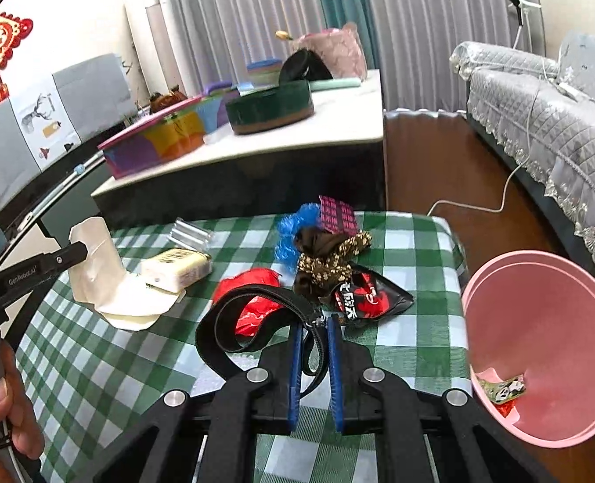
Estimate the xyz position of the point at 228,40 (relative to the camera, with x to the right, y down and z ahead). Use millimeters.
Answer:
(-588, -1645, 1697)

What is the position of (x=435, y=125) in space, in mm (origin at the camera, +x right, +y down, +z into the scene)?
(898, -792, 1506)

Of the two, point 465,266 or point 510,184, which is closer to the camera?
point 465,266

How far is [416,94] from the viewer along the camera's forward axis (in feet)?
5.516

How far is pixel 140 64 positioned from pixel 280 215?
2157 millimetres

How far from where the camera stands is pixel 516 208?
2.315ft

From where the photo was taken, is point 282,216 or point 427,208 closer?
point 282,216

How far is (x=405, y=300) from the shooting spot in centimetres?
21.2

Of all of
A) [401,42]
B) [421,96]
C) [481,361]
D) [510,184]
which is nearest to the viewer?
[481,361]

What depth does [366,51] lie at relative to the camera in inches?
60.96

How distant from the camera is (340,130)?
1.020 feet

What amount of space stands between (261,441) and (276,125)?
38.9 centimetres

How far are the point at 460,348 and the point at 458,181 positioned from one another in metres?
0.943

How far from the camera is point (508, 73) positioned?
0.932 metres

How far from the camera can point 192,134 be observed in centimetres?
40.4

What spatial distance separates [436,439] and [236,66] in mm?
2407

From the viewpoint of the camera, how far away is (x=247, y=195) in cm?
36.7

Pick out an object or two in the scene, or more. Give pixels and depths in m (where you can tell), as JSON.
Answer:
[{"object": "blue bag", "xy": [290, 230], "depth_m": 0.272}, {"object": "pink bin", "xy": [547, 344]}, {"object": "white cable", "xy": [492, 210]}, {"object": "black-and-red snack wrapper", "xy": [367, 300], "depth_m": 0.208}, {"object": "cream packet", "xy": [178, 265], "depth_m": 0.251}, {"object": "red plastic bag", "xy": [253, 315], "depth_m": 0.226}]
